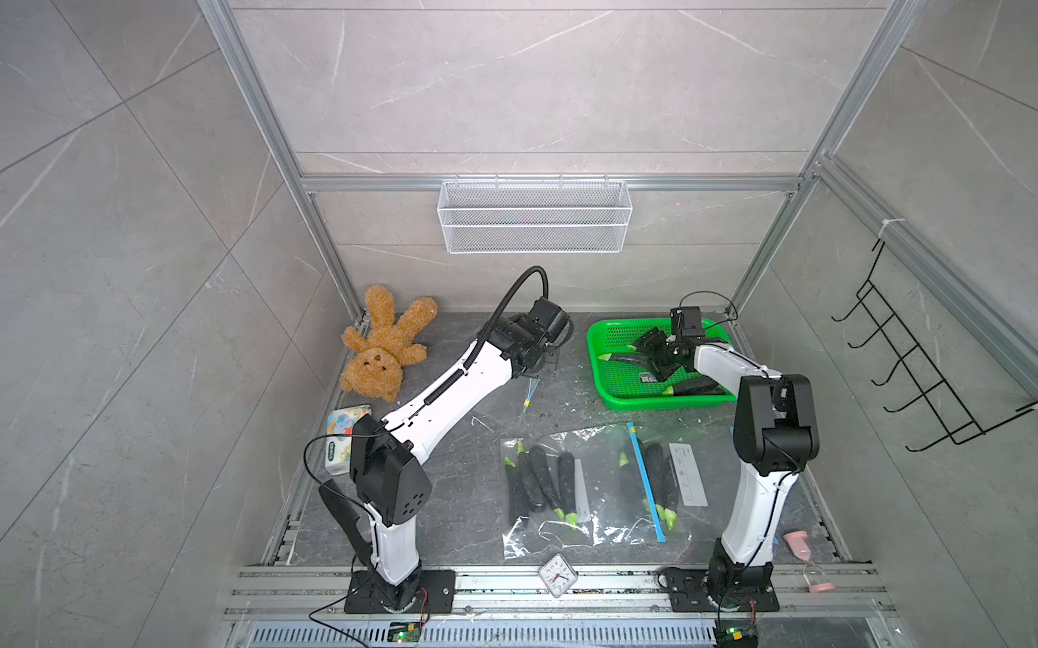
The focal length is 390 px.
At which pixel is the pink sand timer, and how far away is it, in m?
(799, 541), 0.798 m
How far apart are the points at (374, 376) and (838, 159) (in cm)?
117.8
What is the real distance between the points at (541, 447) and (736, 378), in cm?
46.4
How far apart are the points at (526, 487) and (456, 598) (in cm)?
24.3
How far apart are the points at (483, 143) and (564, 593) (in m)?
0.95
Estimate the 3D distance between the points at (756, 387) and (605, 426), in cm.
43.1
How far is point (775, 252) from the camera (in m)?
1.08
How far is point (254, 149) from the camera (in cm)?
83.2
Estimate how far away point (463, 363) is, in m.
0.53
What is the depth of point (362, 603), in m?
0.74
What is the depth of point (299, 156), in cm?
90.3
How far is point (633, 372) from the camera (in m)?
1.08
